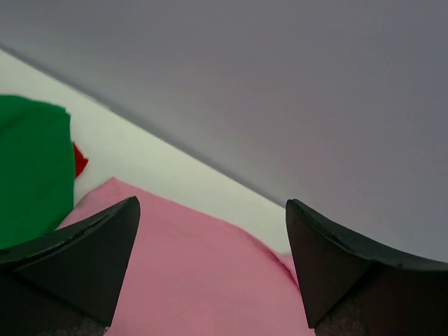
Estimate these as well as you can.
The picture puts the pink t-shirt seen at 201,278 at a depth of 405 mm.
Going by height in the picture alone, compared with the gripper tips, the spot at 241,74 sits higher.
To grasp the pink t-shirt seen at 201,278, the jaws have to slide left.
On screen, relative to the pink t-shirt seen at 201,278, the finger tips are higher.
